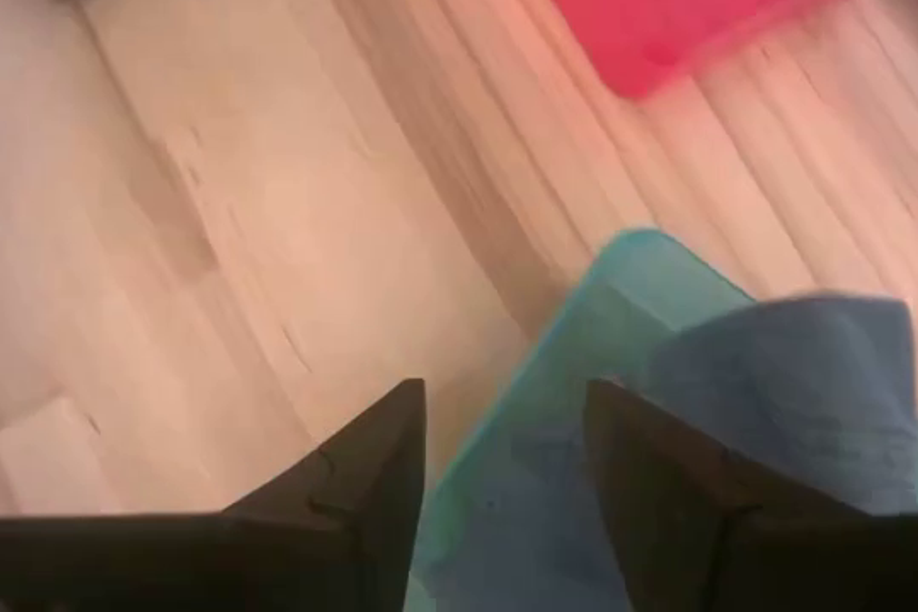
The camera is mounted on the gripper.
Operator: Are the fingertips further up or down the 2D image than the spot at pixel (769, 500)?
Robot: In the 2D image, the fingertips appear further up.
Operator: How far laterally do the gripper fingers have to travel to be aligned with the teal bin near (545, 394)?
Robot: Lining my fingers up with the teal bin near (545, 394) takes a sideways move of 21 millimeters to the right.
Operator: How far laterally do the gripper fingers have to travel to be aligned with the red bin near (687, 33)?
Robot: Lining my fingers up with the red bin near (687, 33) takes a sideways move of 107 millimeters to the right.
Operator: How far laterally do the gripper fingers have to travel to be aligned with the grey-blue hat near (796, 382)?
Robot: Lining my fingers up with the grey-blue hat near (796, 382) takes a sideways move of 91 millimeters to the right.
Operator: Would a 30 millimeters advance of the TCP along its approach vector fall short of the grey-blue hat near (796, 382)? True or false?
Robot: True.
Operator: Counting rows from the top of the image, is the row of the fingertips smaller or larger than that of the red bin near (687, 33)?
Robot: The row number is larger for the fingertips.
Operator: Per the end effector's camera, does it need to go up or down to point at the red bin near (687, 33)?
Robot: Aiming the end effector at the red bin near (687, 33) requires, in the camera image, a move up.
